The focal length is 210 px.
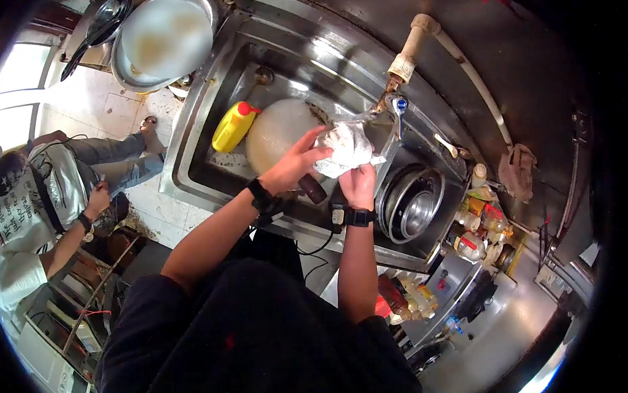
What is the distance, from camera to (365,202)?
41.6cm

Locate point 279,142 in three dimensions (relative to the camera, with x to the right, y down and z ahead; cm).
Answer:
(-9.0, -14.6, 53.5)

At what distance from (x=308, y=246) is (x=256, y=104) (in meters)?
0.529

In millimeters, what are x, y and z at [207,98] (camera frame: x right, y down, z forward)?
(-259, -248, 424)

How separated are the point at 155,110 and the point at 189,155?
2.846ft

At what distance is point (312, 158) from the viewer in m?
0.340

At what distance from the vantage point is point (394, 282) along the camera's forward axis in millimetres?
782

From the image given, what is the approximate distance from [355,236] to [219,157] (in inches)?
20.55

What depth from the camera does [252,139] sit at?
1.738 ft

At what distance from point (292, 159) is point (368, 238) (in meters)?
0.226

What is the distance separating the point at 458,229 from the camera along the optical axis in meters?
0.727

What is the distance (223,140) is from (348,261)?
1.291 feet

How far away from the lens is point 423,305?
0.669 metres

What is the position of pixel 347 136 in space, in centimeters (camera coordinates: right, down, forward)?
(6.1, -10.5, 35.1)

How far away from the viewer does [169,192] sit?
465mm

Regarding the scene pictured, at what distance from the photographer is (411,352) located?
1457 mm

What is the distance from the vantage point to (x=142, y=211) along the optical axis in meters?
1.065
